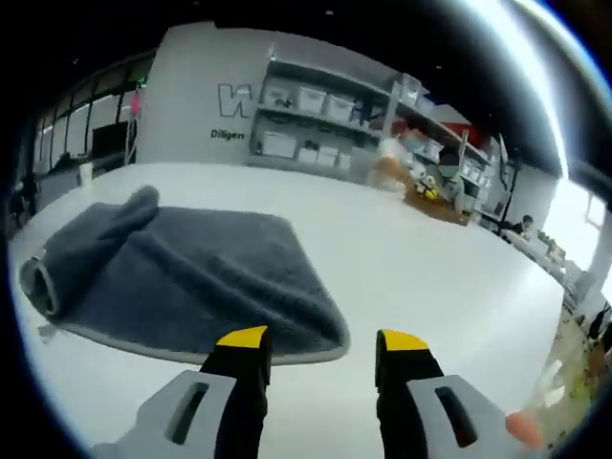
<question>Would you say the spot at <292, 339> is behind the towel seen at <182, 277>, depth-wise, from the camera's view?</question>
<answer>no</answer>
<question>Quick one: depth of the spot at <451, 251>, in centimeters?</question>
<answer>48.9 centimeters</answer>
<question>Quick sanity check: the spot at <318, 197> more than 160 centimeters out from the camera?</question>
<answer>no</answer>
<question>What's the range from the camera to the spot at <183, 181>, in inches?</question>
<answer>21.7 inches</answer>
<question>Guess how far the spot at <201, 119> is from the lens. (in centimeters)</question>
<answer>197.9 centimeters</answer>
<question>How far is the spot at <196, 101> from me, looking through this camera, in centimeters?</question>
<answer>182.7 centimeters</answer>
